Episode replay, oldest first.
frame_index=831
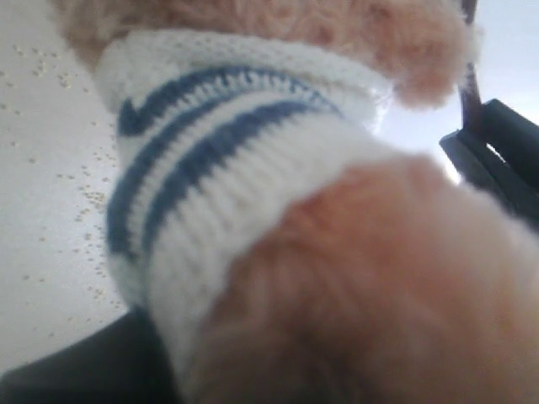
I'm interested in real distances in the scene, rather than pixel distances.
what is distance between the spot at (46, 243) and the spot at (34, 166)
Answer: The distance is about 3.4 cm.
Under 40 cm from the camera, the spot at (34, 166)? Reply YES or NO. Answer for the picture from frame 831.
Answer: YES
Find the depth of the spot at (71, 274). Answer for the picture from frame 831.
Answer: About 19.4 cm from the camera.
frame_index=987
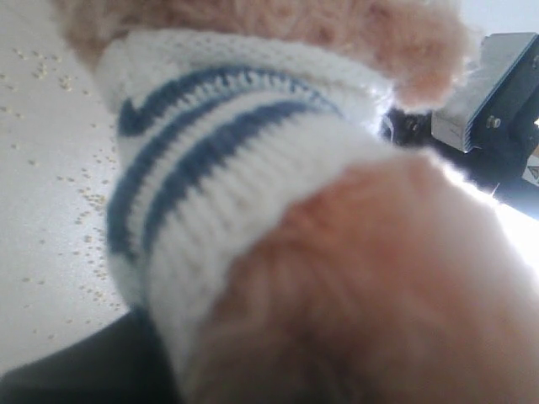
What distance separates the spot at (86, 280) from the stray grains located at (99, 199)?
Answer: Roughly 4.0 cm.
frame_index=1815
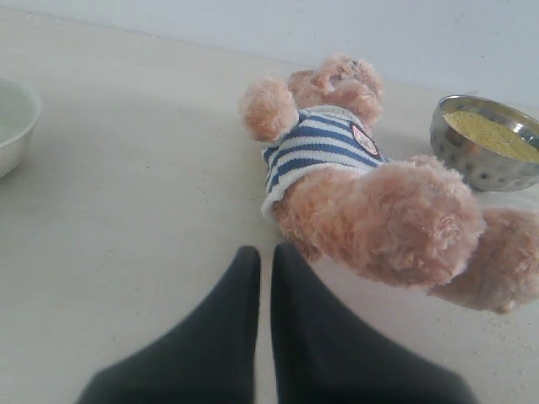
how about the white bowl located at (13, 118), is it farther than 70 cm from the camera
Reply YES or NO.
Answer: NO
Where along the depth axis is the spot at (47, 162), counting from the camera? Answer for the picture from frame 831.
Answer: I'd estimate 17.6 cm.
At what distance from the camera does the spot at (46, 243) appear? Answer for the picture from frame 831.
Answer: The depth is 18.0 cm.
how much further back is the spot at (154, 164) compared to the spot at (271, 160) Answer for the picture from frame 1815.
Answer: 6.8 cm behind.
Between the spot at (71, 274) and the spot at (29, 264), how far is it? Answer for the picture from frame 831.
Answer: About 2.5 cm, straight-line.
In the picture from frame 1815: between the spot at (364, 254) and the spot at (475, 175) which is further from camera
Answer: The spot at (475, 175) is more distant.
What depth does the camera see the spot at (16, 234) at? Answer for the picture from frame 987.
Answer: I'd estimate 16.5 cm.
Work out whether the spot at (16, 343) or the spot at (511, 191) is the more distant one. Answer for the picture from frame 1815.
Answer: The spot at (511, 191), by depth.
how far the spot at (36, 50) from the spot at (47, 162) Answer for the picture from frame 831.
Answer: Estimated: 4.5 cm.
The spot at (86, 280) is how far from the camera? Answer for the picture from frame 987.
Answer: About 20.3 cm.
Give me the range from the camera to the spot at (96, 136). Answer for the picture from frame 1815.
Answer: About 42.1 cm from the camera.
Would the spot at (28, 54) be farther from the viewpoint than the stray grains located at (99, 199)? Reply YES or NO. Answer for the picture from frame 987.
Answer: NO
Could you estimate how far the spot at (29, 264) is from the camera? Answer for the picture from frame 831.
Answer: Close to 17.2 cm.
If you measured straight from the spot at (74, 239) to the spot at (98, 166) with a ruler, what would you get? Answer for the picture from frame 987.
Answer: Around 3.6 cm.
